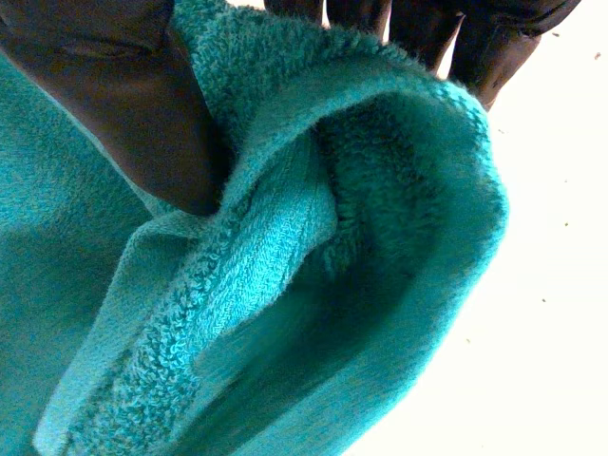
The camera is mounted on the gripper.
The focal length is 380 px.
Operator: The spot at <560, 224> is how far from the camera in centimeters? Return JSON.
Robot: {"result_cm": 58.8}
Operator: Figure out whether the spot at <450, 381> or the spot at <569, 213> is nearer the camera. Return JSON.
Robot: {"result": "spot at <569, 213>"}
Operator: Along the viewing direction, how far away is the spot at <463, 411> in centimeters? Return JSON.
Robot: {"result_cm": 71.1}
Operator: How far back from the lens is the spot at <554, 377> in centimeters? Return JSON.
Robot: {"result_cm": 64.4}
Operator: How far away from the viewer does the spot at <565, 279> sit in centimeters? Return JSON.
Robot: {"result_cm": 60.4}
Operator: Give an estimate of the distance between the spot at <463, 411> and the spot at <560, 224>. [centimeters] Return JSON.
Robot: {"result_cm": 39.2}
